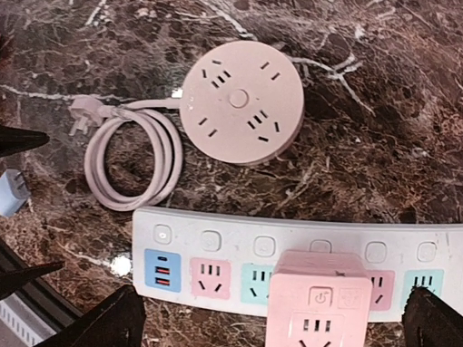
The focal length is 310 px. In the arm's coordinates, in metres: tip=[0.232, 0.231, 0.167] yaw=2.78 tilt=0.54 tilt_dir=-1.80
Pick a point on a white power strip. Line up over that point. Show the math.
White power strip: at (291, 245)
Where the gripper would land: (290, 237)
Offset right in the picture ≈ 0.002 m
Offset up in the picture ≈ -0.007 m
Picture right, in the arm's axes = (cos(yaw), sin(yaw)) = (cos(2.78), sin(2.78)) = (-0.935, 0.354)
Picture up, in the arm's axes = (-sin(yaw), cos(yaw)) = (-0.354, -0.935)
Move = offset right * picture right + offset up * picture up = 0.002 * (-0.935, 0.354) + (-0.007) * (-0.354, -0.935) = (0.001, 0.007) m
New position = tip + move = (0.232, 0.231) + (0.001, 0.007) = (0.233, 0.238) m
Distance to move = sqrt(0.001^2 + 0.007^2) = 0.007 m
Already lined up (within 0.02 m)? 0.007 < 0.02, so yes
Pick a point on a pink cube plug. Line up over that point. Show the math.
Pink cube plug: at (317, 318)
Where the gripper would land: (290, 237)
Offset right in the picture ≈ 0.018 m
Offset up in the picture ≈ -0.038 m
Picture right, in the arm's axes = (cos(yaw), sin(yaw)) = (cos(2.78), sin(2.78)) = (-0.935, 0.354)
Picture up, in the arm's axes = (-sin(yaw), cos(yaw)) = (-0.354, -0.935)
Move = offset right * picture right + offset up * picture up = 0.018 * (-0.935, 0.354) + (-0.038) * (-0.354, -0.935) = (-0.003, 0.042) m
New position = tip + move = (0.232, 0.231) + (-0.003, 0.042) = (0.229, 0.273) m
Distance to move = sqrt((-0.003)^2 + 0.042^2) = 0.042 m
Already lined up (within 0.02 m)? 0.042 >= 0.02, so no
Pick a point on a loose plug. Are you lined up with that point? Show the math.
Loose plug: at (81, 108)
Where the gripper would land: (290, 237)
Offset right in the picture ≈ -0.190 m
Offset up in the picture ≈ 0.107 m
Picture right, in the arm's axes = (cos(yaw), sin(yaw)) = (cos(2.78), sin(2.78)) = (-0.935, 0.354)
Picture up, in the arm's axes = (-sin(yaw), cos(yaw)) = (-0.354, -0.935)
Move = offset right * picture right + offset up * picture up = -0.190 * (-0.935, 0.354) + 0.107 * (-0.354, -0.935) = (0.140, -0.167) m
New position = tip + move = (0.232, 0.231) + (0.140, -0.167) = (0.372, 0.064) m
Distance to move = sqrt(0.140^2 + (-0.167)^2) = 0.218 m
Lined up (within 0.02 m)? 0.218 >= 0.02, so no
